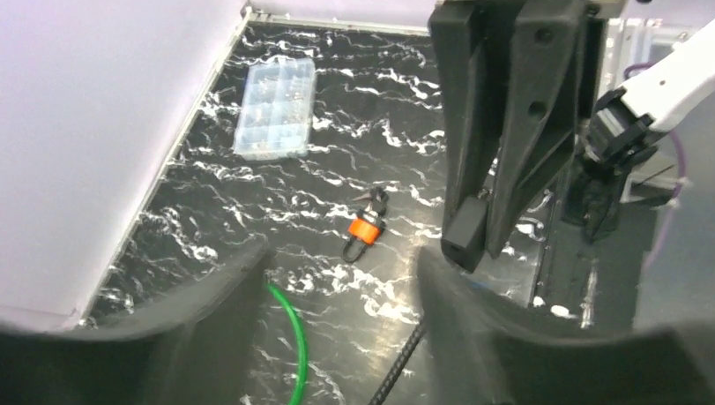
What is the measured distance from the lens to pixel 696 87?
40.9cm

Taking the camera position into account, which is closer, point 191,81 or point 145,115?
point 145,115

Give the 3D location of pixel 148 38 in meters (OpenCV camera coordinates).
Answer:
(-0.387, -0.304, 0.691)

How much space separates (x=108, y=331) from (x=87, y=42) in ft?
2.35

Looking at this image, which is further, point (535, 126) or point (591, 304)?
point (591, 304)

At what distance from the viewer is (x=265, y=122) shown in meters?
0.71

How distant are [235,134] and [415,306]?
445mm

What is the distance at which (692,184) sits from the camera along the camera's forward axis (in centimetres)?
54.4

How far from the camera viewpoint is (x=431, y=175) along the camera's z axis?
0.63 metres

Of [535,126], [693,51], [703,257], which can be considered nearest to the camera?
[535,126]

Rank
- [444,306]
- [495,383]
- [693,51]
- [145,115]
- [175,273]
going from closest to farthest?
1. [495,383]
2. [444,306]
3. [693,51]
4. [175,273]
5. [145,115]

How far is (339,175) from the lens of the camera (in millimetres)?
669

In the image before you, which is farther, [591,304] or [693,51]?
[591,304]

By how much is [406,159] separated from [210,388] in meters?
0.59

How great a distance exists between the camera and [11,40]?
50.3 cm

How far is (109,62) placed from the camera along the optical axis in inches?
24.92

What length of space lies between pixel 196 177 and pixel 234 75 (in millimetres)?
251

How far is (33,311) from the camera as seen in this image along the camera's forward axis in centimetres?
60.9

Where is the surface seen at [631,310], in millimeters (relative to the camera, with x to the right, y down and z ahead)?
(355, 139, 497)

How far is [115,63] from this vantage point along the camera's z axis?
2.109 feet

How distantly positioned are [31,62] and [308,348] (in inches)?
22.71

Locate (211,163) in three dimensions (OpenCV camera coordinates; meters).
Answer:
(-0.288, -0.076, 0.742)

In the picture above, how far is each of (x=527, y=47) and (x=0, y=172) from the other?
0.68 m
